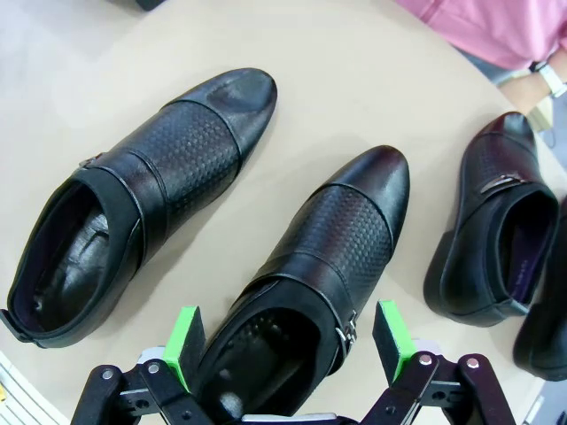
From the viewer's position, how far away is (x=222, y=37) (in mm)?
288

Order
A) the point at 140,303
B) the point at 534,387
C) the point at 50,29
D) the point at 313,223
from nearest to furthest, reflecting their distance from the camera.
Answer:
the point at 313,223 → the point at 140,303 → the point at 50,29 → the point at 534,387

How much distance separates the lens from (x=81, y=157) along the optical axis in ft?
0.820

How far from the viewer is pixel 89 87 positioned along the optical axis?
0.260 metres

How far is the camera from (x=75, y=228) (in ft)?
0.613

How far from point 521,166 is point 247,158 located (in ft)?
0.821

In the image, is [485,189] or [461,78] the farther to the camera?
[461,78]

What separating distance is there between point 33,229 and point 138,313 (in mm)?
112

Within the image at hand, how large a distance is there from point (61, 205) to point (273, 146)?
0.585ft

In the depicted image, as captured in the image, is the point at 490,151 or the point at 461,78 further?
the point at 461,78

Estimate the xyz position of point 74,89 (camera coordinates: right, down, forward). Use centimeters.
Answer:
(-20.9, -12.8, 25.7)

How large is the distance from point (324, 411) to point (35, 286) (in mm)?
251

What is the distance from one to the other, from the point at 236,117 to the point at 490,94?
328mm

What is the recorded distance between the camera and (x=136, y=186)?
177 millimetres

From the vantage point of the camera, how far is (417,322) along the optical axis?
0.273 metres

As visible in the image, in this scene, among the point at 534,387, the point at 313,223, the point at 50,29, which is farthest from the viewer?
the point at 534,387

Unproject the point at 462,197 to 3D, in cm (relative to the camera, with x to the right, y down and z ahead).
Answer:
(16.9, -1.9, 27.0)

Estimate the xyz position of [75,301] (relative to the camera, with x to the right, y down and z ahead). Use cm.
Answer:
(-13.9, 5.6, 17.9)

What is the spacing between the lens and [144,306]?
0.241m

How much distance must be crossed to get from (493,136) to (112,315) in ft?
1.333

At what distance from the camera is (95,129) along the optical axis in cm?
25.5

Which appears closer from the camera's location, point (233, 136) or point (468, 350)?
point (233, 136)

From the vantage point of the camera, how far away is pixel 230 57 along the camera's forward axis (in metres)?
0.285
